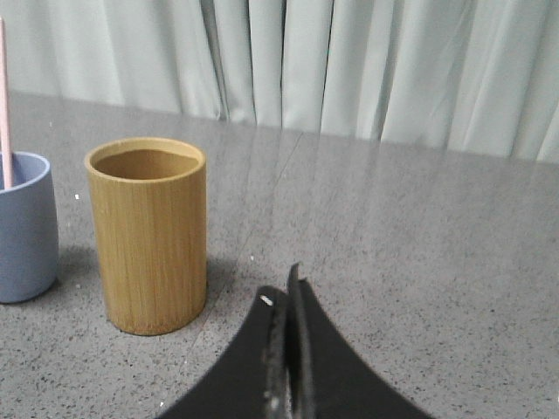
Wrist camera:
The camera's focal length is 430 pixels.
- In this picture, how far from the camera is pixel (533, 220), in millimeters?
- 536mm
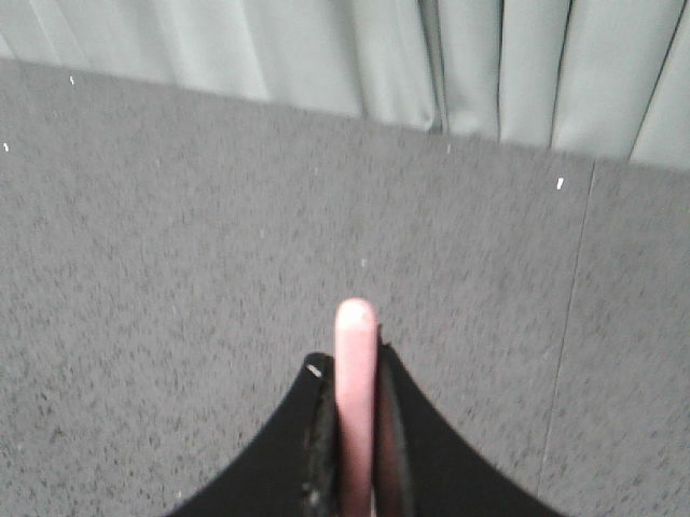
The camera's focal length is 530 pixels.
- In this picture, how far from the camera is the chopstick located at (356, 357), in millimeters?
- 94mm
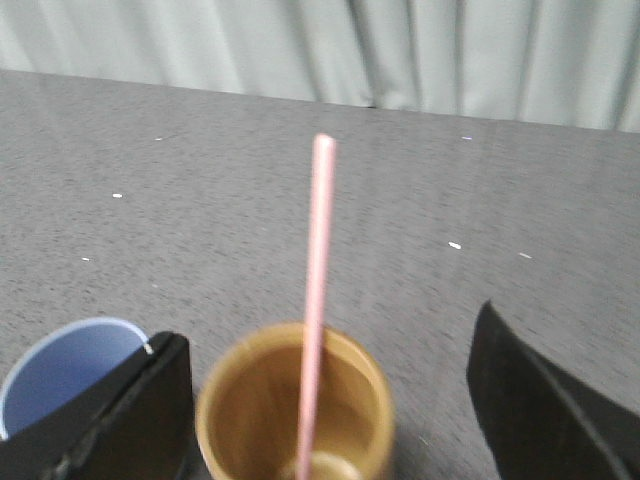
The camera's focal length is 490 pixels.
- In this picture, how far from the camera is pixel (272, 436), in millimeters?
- 264mm
